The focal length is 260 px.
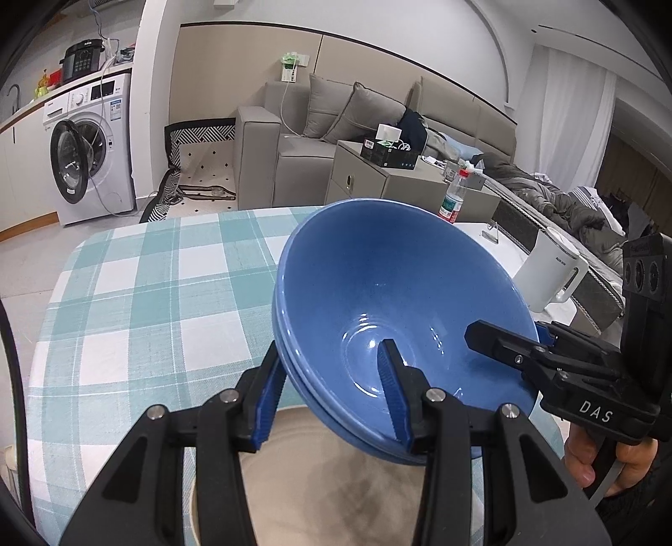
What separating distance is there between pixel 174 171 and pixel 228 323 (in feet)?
5.948

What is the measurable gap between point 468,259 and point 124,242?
0.513 meters

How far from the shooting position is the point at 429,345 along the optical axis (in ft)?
0.622

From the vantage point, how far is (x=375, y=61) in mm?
1499

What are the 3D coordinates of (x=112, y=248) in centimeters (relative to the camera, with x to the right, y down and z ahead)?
(-39.2, -5.5, 32.9)

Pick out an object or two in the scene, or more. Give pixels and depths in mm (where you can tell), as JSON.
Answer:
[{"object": "checked tablecloth", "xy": [147, 294], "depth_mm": 286}, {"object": "grey sofa", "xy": [294, 143], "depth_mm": 1350}, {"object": "washing machine", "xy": [93, 156]}, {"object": "white kettle", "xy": [550, 273], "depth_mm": 527}]

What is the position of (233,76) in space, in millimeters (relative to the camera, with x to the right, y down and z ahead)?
(-696, -1403, 1268)

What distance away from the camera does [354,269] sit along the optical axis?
186 mm

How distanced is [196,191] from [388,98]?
136.6cm

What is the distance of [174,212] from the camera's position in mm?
1216

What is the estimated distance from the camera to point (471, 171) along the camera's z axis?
861mm

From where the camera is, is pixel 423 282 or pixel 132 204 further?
pixel 132 204

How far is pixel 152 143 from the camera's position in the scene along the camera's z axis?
1024 mm

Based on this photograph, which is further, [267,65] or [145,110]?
[267,65]

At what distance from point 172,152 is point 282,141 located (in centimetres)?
89.3

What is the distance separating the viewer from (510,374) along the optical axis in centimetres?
12.8

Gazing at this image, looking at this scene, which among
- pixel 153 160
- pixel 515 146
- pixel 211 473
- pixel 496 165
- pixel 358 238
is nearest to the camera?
pixel 211 473

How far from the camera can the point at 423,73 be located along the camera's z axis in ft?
5.424
